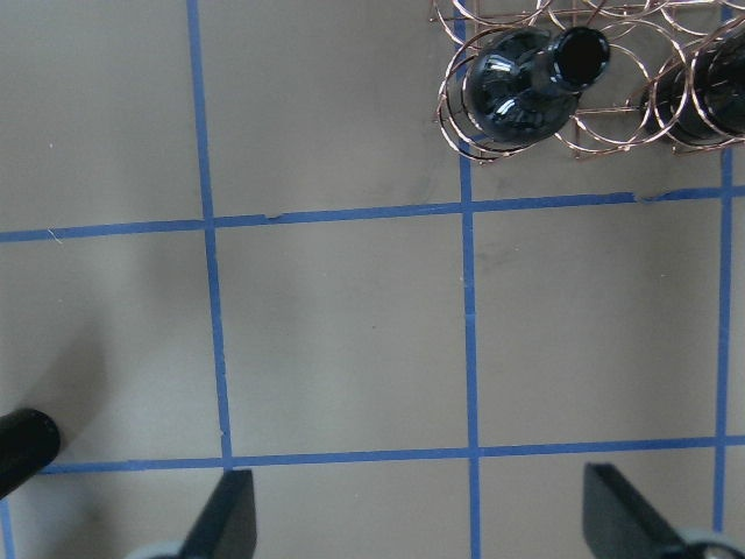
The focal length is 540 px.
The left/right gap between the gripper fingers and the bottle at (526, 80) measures 3 in right.
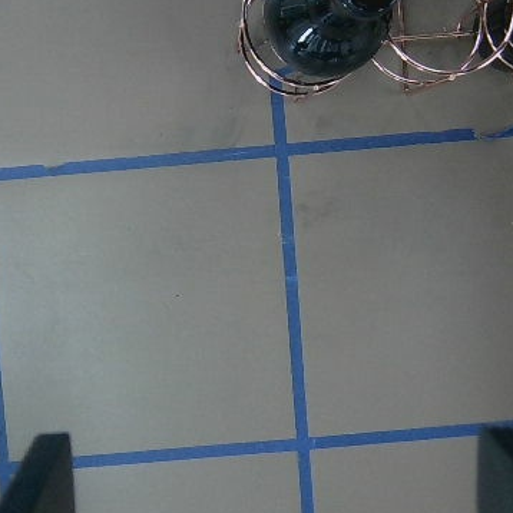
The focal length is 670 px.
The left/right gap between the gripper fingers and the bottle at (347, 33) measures 2 in right.
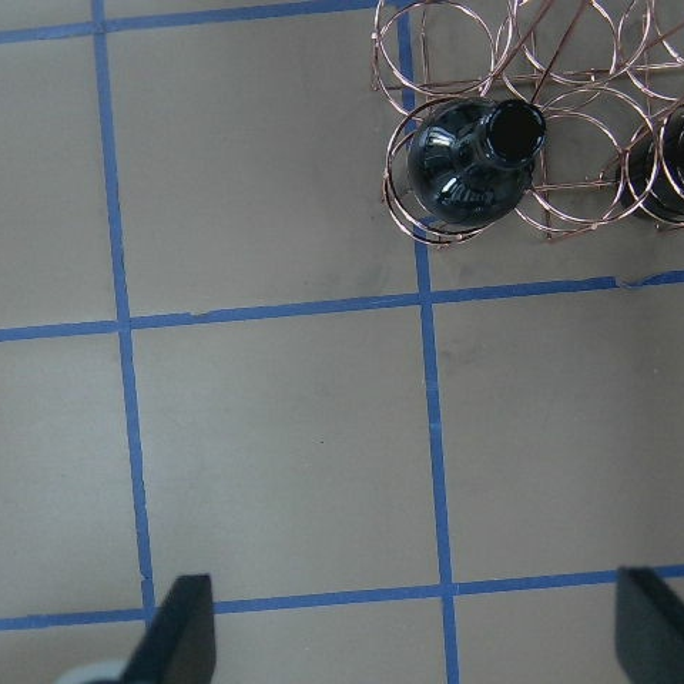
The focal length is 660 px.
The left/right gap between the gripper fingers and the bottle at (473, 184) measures 2 in right.
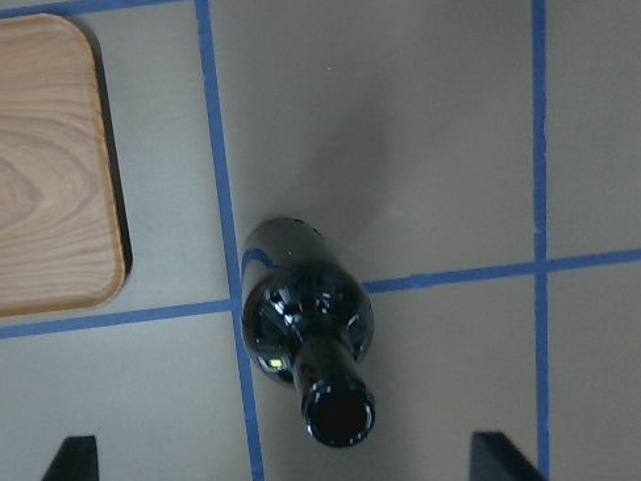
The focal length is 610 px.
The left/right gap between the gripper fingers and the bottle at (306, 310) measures 1 in right.
